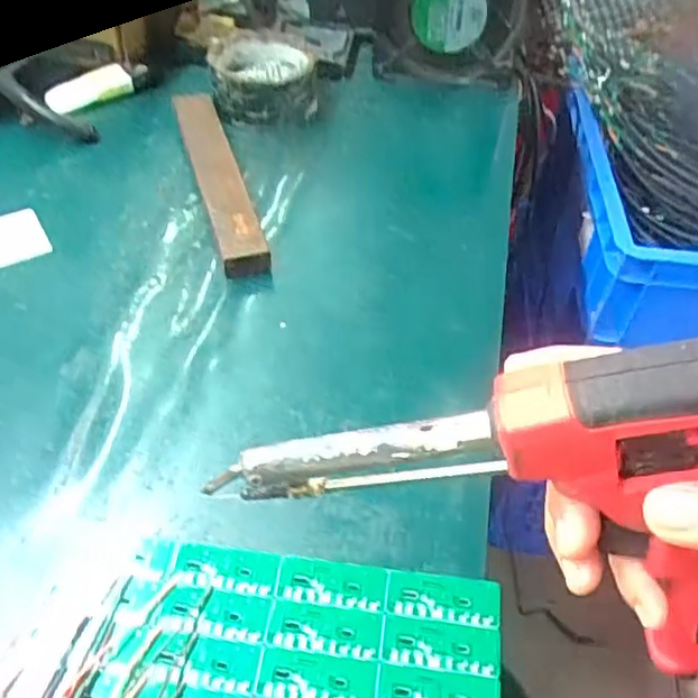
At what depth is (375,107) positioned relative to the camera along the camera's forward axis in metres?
0.595

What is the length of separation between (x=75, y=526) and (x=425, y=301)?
0.233 metres

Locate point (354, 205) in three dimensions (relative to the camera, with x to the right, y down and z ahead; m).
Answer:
(0.004, -0.101, 0.513)

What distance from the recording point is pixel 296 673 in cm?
29.1

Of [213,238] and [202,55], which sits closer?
[213,238]

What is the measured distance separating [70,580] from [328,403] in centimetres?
15.0

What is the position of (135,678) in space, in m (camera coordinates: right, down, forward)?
(-0.085, 0.131, 0.287)

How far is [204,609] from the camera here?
0.306 m

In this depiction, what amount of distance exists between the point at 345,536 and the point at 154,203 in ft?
0.914

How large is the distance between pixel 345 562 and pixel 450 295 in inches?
7.31

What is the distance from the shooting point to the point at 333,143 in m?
0.557

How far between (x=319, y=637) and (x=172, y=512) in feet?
0.312

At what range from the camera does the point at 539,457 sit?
21.3 centimetres

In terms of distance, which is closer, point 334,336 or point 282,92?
point 334,336

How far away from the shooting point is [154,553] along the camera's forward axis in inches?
12.72

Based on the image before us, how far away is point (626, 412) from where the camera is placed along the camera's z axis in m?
0.202

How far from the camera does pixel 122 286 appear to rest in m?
0.445

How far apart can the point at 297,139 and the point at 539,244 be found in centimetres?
44.3

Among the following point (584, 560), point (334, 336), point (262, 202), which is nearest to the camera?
point (584, 560)

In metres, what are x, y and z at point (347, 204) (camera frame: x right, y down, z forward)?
(-0.001, -0.102, 0.513)

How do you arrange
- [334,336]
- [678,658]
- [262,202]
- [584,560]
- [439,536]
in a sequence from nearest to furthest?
[584,560], [678,658], [439,536], [334,336], [262,202]

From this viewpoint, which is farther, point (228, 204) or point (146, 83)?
point (146, 83)

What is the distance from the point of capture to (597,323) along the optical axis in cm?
73.5
